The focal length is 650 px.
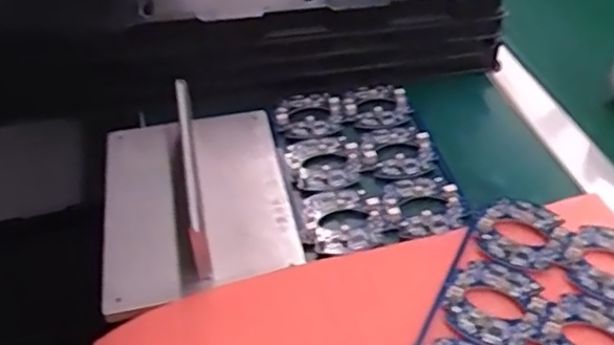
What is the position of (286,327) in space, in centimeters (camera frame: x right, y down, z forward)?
(-1.2, 10.0, 42.5)

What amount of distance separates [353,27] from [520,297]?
11.65 inches

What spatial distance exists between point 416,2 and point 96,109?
318 mm

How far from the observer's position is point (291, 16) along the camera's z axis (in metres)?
0.59

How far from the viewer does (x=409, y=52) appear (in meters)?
0.63

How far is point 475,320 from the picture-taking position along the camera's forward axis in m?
0.42

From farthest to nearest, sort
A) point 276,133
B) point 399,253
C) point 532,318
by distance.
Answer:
1. point 276,133
2. point 399,253
3. point 532,318

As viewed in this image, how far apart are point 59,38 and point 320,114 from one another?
240 millimetres

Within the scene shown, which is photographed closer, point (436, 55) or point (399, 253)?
point (399, 253)

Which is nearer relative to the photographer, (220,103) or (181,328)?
(181,328)

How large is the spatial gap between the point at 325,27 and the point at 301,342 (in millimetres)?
304

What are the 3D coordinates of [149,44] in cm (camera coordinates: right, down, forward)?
(-13.3, -10.9, 55.8)

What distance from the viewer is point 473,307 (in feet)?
1.40

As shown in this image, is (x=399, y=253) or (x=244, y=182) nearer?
(x=399, y=253)

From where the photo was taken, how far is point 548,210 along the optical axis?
489mm

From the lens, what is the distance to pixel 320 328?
1.383 feet

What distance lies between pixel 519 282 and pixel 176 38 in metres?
0.34

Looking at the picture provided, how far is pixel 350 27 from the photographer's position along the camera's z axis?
1.974ft

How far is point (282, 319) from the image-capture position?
428mm

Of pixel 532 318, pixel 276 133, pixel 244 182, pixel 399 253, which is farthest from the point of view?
pixel 276 133

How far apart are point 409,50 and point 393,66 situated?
0.02 metres

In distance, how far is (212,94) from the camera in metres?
0.62

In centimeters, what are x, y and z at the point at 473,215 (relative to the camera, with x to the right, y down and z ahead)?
(13.1, 3.4, 50.3)
